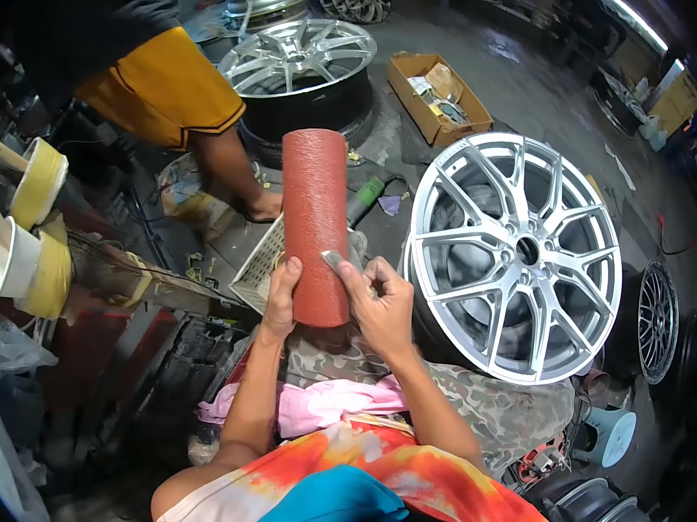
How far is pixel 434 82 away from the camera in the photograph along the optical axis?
96.0 cm

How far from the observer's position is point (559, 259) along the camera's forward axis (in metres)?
0.49

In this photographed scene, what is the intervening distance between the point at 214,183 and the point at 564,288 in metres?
1.18

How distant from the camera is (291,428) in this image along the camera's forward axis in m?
0.38

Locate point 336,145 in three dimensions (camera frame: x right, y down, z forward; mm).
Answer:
(-14, -148, 319)

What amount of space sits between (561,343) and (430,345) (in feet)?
1.22

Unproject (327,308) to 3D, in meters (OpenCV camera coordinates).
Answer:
(-0.026, 0.060, 0.330)

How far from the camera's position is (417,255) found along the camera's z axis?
0.50m

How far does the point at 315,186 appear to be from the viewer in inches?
12.12

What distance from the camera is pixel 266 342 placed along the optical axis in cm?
36.1

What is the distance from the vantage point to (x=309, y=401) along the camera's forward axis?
36.5cm

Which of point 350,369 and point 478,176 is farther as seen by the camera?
point 478,176

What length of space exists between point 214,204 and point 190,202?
89 millimetres

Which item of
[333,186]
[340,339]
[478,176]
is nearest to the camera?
[333,186]

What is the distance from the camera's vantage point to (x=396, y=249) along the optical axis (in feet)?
2.89

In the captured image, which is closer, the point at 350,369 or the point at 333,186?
the point at 333,186

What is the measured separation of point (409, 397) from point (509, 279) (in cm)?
33.3

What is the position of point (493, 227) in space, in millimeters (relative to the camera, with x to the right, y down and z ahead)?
(321, -76, 526)

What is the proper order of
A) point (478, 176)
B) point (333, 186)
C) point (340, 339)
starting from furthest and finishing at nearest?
1. point (478, 176)
2. point (340, 339)
3. point (333, 186)

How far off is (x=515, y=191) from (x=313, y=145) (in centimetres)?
50.0

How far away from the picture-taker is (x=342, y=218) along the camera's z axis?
0.34 m

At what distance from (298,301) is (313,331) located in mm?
95
